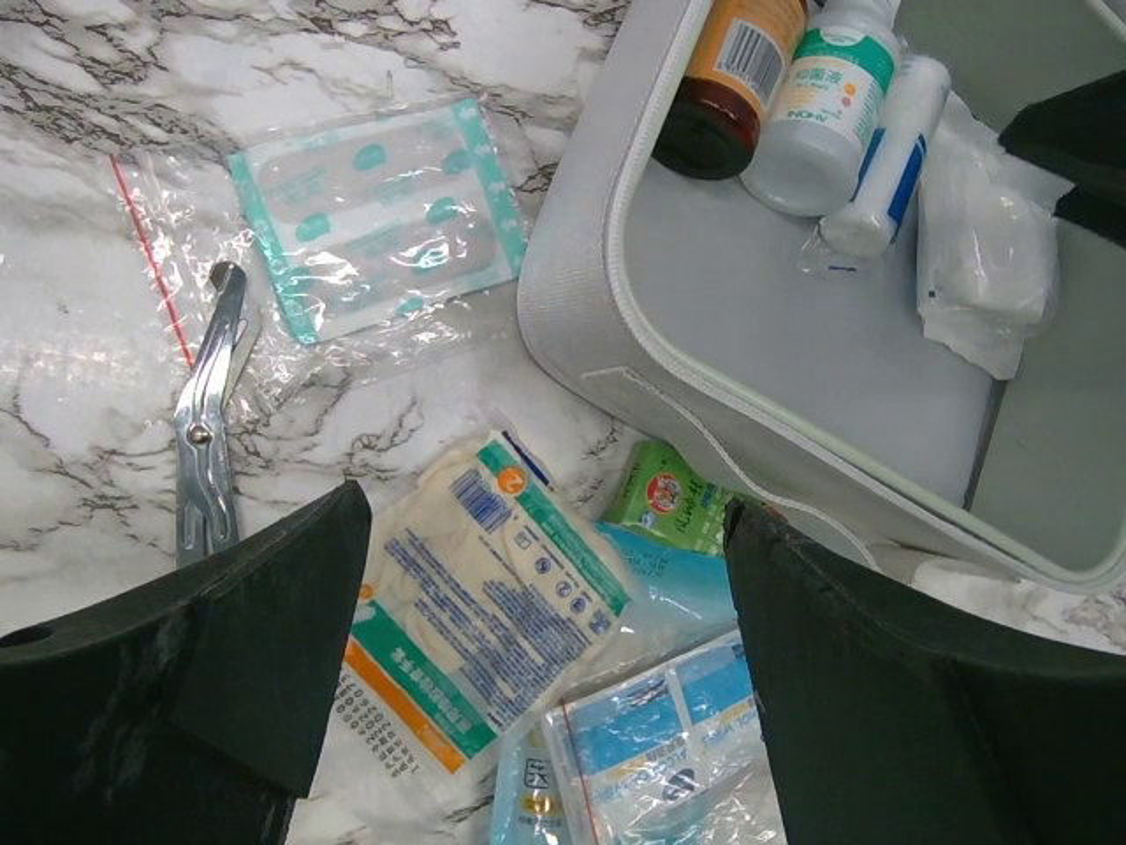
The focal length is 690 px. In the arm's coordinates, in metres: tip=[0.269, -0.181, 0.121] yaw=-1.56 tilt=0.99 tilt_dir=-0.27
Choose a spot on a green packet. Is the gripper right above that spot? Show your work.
Green packet: at (665, 502)
Where the gripper would land: (439, 499)
Gap right in the image ≈ 0.085 m
Gap up in the image ≈ -0.002 m
Image right, in the arm's axes = (cos(yaw), sin(yaw)) = (cos(-1.56), sin(-1.56)) = (0.011, -1.000)
Image up, in the arm's axes = (-sin(yaw), cos(yaw)) = (1.000, 0.011)
Move = gap right · image right + gap up · image up = 0.085 · (0.011, -1.000) + (-0.002) · (1.000, 0.011) = (-0.001, -0.085) m
Target = tip + move = (0.269, -0.181) + (-0.001, -0.085) = (0.268, -0.266) m
Distance to move = √((-0.001)² + (-0.085)²) = 0.085 m
Lined up (within 0.02 m)? 0.085 ≥ 0.02, so no
